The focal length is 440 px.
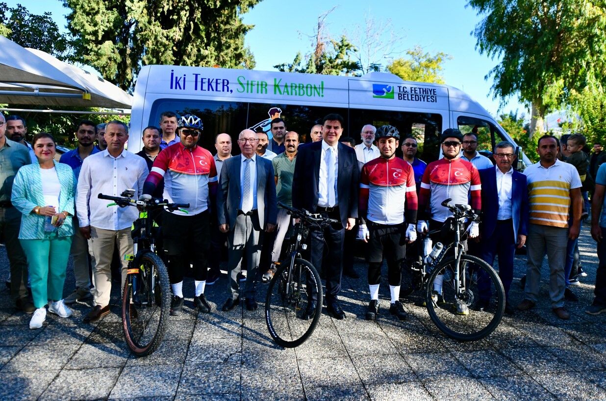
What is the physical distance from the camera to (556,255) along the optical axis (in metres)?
4.93

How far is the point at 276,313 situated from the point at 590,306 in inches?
152

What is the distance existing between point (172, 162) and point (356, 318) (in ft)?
8.16

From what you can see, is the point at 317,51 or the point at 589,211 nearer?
the point at 589,211

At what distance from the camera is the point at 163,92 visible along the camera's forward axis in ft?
22.0

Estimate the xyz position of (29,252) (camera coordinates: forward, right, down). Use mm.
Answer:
(4309, -2681, 509)

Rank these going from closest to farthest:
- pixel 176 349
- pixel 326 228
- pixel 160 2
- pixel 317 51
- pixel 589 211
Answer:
pixel 176 349
pixel 326 228
pixel 589 211
pixel 160 2
pixel 317 51

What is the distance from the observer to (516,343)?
4039 millimetres

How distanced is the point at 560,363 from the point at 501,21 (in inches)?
803

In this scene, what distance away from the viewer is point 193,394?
3025mm

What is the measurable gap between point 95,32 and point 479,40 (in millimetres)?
18484

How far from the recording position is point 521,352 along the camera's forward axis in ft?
12.6

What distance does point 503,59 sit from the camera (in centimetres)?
2061

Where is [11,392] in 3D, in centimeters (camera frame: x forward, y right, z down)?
(300, -199, 131)

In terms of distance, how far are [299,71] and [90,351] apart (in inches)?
1005

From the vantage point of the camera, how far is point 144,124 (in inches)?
262

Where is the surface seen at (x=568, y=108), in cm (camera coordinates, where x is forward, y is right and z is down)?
(1972, 1192, -411)

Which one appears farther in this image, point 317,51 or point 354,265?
point 317,51

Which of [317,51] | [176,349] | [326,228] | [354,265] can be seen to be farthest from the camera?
[317,51]

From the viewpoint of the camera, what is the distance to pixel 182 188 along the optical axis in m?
4.51

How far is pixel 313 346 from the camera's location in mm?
3852

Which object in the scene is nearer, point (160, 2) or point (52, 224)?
point (52, 224)

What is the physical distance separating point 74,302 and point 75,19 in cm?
1967
